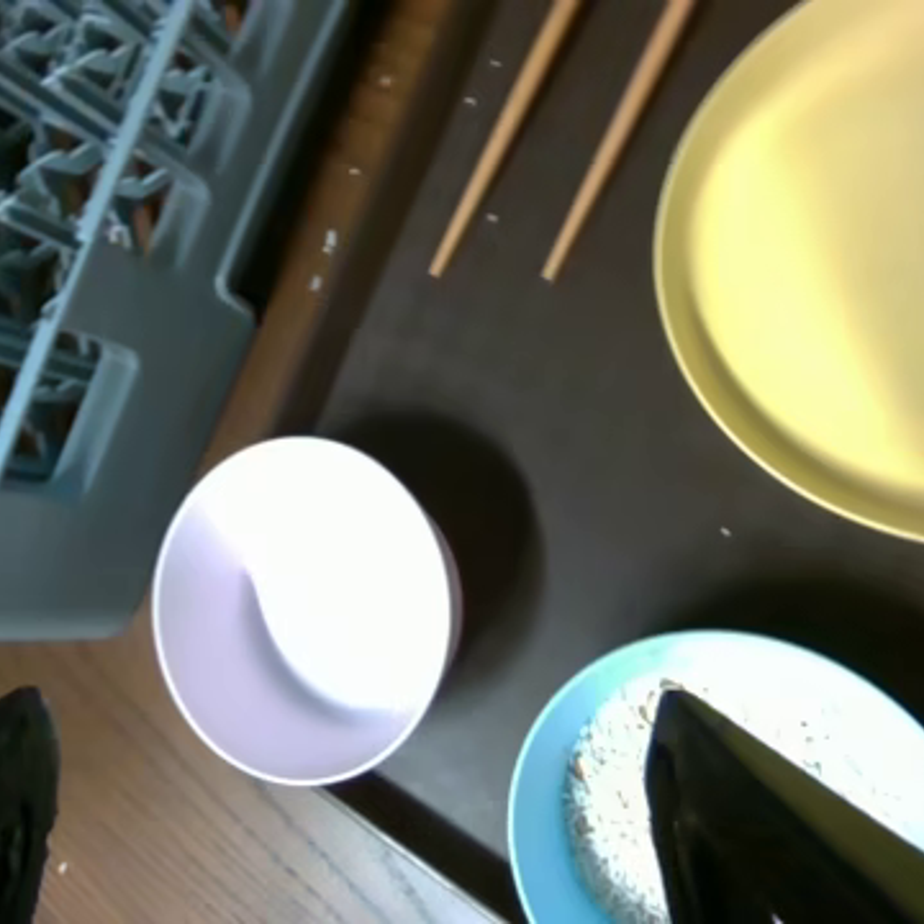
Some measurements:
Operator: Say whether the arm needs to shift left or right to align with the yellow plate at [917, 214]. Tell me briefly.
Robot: Hmm, right.
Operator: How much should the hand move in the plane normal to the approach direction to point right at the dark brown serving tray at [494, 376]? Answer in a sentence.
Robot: The in-plane displacement from the gripper axis to the dark brown serving tray at [494, 376] amounts to 5.6 cm to the right and 3.1 cm down.
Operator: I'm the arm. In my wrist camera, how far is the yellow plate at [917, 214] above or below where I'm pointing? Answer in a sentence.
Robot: You need 3.4 cm up.
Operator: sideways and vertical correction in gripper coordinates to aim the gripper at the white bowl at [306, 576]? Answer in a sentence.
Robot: To center the white bowl at [306, 576] on the tool axis, the gripper moves 1.6 cm to the left and 11.2 cm down.
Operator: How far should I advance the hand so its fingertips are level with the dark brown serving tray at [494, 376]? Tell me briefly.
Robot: Approximately 22.8 cm.
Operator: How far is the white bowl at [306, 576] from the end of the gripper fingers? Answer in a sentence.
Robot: The fingertips are 24.4 cm from the white bowl at [306, 576].
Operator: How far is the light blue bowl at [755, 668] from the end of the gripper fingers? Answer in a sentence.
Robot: It measures 18.2 cm.
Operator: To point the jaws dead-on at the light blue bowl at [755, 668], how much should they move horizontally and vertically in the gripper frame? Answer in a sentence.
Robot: In gripper coordinates, pointing the fingers straight at the light blue bowl at [755, 668] calls for a shift of 11.6 cm to the right and 7.9 cm down.
